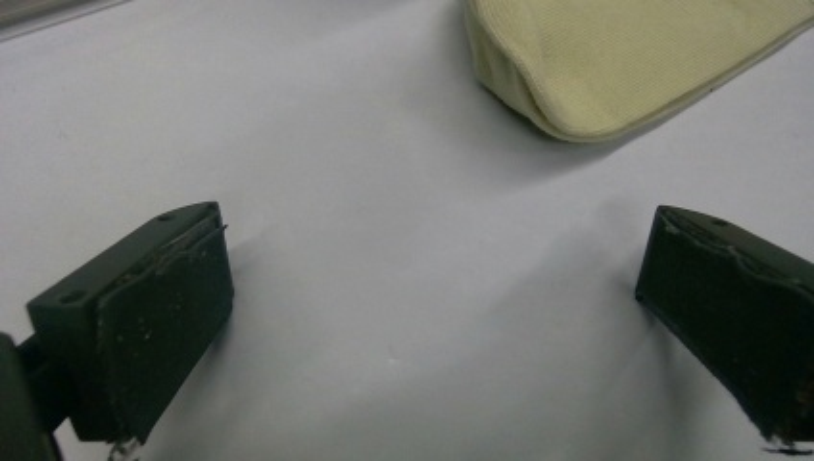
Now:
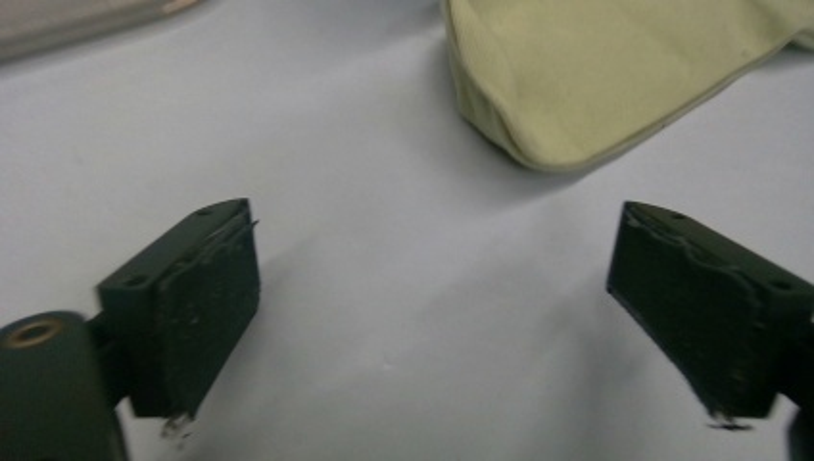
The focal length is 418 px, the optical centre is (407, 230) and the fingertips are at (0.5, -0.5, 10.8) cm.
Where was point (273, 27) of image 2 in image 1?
out of view
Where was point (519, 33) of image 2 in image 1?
out of view
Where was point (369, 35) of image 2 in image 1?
out of view
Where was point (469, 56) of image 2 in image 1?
[487, 10]
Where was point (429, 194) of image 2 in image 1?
[440, 171]
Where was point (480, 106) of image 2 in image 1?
[500, 69]
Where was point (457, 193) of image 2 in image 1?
[473, 168]
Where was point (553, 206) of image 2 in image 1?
[582, 182]
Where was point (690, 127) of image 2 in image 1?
[742, 90]
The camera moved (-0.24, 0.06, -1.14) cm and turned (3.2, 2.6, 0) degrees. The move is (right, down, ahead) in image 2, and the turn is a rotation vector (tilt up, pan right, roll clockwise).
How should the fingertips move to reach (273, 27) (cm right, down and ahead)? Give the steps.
In image 1: out of view, so can't triangulate
Estimated depth ≈ 14.4 cm
Right of the camera = (x - centre x) × depth / focal length = (273 - 407) × 14.4 / 418 = -4.6 cm
Down from the camera = (y - centre y) × depth / focal length = (27 - 230) × 14.4 / 418 = -7.0 cm
From the fingertips = (right, down, depth) - fingertips = (-4.6, -7.0, 14.4) - (0.5, -0.5, 10.8) = (-5.1, -6.5, 3.6) cm
Between the fingers? no
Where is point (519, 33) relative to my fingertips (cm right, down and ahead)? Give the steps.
In image 1: out of view, so can't triangulate
Estimated depth ≈ 15.1 cm
Right of the camera = (x - centre x) × depth / focal length = (519 - 407) × 15.1 / 418 = 4.0 cm
Down from the camera = (y - centre y) × depth / focal length = (33 - 230) × 15.1 / 418 = -7.1 cm
From the fingertips = (right, down, depth) - fingertips = (4.0, -7.1, 15.1) - (0.5, -0.5, 10.8) = (3.5, -6.6, 4.3) cm
Between the fingers? no
